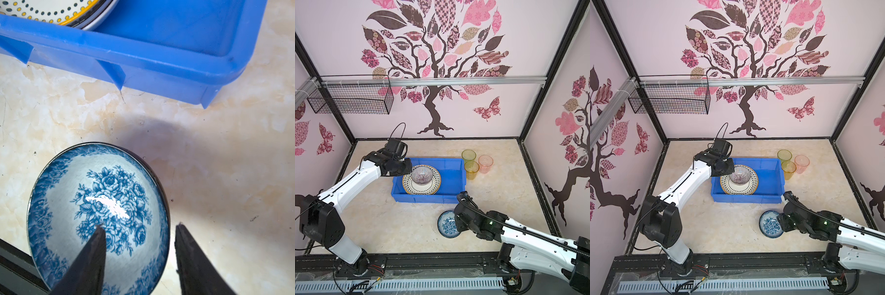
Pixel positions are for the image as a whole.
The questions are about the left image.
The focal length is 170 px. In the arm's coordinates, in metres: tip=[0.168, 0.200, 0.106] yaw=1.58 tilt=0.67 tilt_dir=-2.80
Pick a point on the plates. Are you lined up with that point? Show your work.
Plates: pixel (94, 23)
Spot straight below the gripper: (152, 212)
Offset right in the image: about -0.060 m
Offset up in the image: about 0.181 m
Image right, in the arm's axes = (cos(yaw), sin(yaw)) = (cos(1.58), sin(1.58)) = (-0.009, 1.000)
Image up, in the arm's axes = (-sin(yaw), cos(yaw)) = (-1.000, -0.009)
Move = offset right * image right + offset up * image up = -0.060 * (-0.009, 1.000) + 0.181 * (-1.000, -0.009) = (-0.180, -0.062) m
New position = tip + move = (0.168, 0.200) + (-0.180, -0.062) = (-0.012, 0.138) m
Distance to move = sqrt((-0.180)^2 + (-0.062)^2) = 0.190 m
Lined up (within 0.02 m)? 0.190 >= 0.02, so no
